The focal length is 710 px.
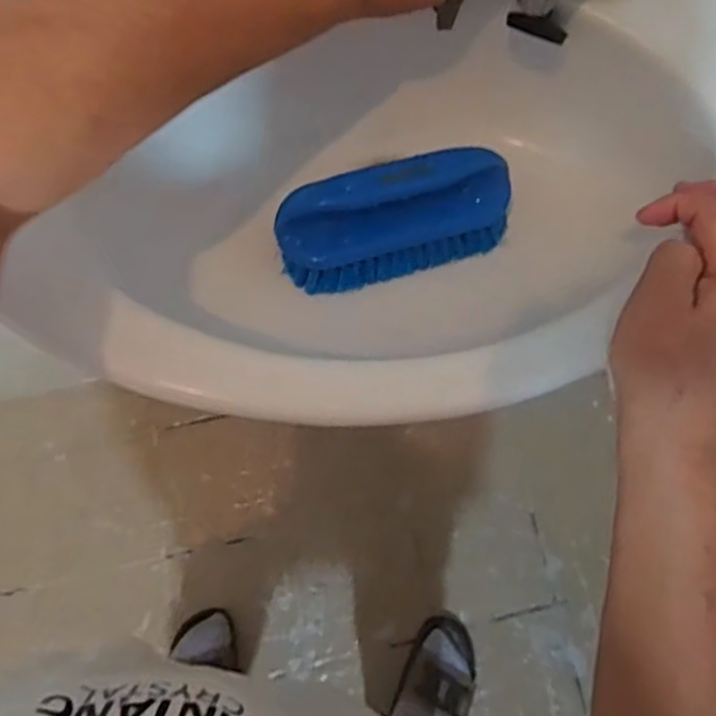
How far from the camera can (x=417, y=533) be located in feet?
4.231

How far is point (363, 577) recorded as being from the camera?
1.295 meters

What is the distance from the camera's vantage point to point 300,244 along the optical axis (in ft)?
1.363

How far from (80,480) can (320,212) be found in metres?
1.091

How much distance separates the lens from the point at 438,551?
1.280 meters

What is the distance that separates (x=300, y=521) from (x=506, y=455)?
0.374 metres

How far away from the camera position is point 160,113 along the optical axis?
0.955 ft

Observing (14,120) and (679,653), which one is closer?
(14,120)

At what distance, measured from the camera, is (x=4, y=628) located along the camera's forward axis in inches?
51.13

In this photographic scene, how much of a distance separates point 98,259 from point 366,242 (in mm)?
154

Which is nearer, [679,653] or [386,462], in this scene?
[679,653]

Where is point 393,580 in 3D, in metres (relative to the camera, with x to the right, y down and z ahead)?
(0.064, 0.351, 1.286)

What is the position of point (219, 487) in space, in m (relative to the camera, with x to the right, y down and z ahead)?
(-0.236, 0.203, 1.316)

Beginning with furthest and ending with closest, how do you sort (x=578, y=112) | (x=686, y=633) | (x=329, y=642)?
(x=329, y=642) > (x=578, y=112) > (x=686, y=633)

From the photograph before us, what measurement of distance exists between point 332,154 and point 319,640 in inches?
39.35

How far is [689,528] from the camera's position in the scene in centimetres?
30.8

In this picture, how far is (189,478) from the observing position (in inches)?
52.17

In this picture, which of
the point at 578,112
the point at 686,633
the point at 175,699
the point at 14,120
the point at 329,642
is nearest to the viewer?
the point at 14,120

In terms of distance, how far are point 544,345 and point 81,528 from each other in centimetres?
118.3

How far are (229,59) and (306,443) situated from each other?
1067mm

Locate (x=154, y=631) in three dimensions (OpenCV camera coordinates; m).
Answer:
(-0.322, 0.418, 1.279)

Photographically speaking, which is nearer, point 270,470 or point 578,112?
point 578,112

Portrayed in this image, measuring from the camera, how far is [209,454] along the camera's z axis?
132.7 centimetres
